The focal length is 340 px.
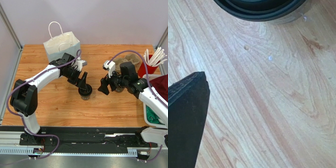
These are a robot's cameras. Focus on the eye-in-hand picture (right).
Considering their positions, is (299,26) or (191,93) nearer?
(191,93)

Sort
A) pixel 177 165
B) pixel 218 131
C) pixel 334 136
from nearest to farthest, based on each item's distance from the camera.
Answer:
pixel 177 165
pixel 334 136
pixel 218 131

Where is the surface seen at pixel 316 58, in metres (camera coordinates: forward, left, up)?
(0.332, -0.065, 0.025)

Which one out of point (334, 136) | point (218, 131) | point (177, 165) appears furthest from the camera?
point (218, 131)

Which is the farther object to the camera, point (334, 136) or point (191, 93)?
point (334, 136)

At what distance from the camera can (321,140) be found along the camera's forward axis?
1.086 ft

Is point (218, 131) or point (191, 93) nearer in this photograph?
point (191, 93)

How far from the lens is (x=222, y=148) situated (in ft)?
1.171

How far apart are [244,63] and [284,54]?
42 millimetres

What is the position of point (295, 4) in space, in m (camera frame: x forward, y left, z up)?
(0.236, -0.032, 0.057)

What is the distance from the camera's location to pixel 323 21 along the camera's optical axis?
33.0cm

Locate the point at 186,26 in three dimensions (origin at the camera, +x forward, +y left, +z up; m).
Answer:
(0.368, 0.069, 0.062)

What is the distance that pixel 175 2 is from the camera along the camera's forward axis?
371 mm

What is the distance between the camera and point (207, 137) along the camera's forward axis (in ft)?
1.185

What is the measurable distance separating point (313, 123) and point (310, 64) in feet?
0.190

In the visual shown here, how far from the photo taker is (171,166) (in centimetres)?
11.4

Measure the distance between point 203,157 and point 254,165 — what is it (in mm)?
53

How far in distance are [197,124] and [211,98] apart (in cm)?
22.0

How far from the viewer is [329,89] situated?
0.329 m

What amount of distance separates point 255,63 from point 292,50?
40mm

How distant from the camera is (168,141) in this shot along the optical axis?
4.38 inches

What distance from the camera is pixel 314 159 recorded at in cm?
33.3

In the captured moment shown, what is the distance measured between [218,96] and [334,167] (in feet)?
0.443
